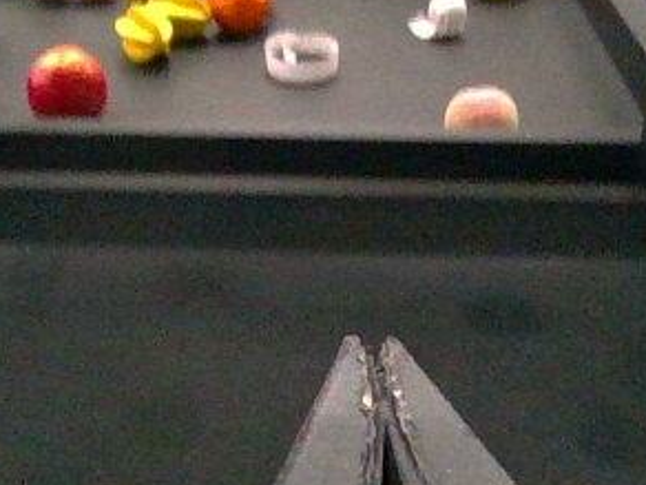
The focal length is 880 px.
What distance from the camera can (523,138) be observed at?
0.885 meters

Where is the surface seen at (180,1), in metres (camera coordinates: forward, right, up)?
(1.219, -0.203, 0.343)

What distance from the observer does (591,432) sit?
2.209 ft

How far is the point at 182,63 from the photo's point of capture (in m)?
1.170

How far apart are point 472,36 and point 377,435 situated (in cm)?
119.9

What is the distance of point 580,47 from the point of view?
3.908ft

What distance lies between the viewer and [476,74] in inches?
44.48

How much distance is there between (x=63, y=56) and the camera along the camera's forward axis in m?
1.015

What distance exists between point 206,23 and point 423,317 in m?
0.640

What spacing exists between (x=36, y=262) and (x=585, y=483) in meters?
0.504

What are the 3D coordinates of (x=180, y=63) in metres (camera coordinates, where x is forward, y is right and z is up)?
(1.170, -0.194, 0.243)

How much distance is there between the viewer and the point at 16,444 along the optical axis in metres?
0.651

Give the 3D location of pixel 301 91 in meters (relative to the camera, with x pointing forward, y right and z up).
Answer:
(1.099, -0.027, 0.190)

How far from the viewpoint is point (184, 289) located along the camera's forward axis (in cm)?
78.9

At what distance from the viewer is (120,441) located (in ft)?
2.150

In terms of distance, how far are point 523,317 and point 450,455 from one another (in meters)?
0.706
